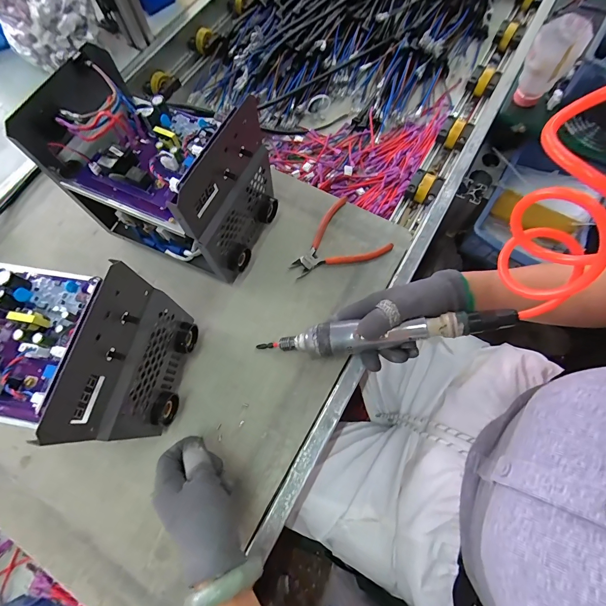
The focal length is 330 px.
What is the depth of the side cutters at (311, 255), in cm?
48.1
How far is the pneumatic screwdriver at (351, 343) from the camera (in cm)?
38.5
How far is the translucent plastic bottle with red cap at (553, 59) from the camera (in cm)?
51.0
